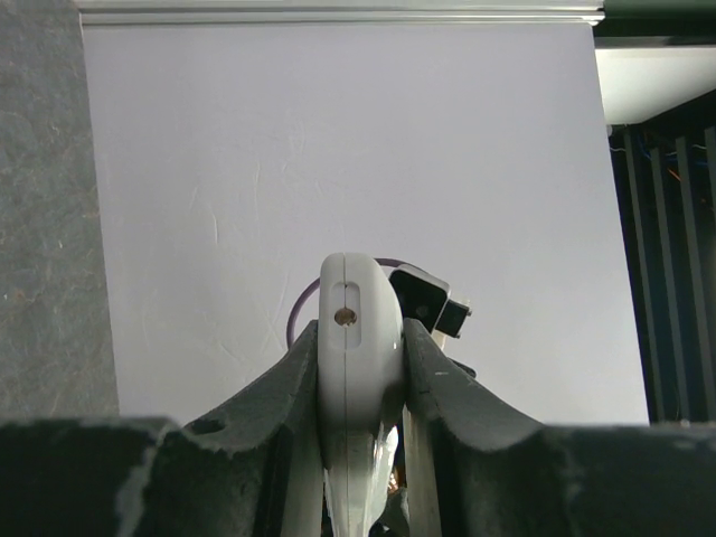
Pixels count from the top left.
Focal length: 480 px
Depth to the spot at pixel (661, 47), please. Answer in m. Maybe 1.460 m.
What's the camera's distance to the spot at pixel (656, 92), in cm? Its depth is about 186.4 cm.
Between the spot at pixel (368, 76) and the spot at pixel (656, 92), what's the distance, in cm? 157.2 cm or so.
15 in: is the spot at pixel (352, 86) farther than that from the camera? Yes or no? Yes.
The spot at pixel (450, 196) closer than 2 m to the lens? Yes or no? Yes.
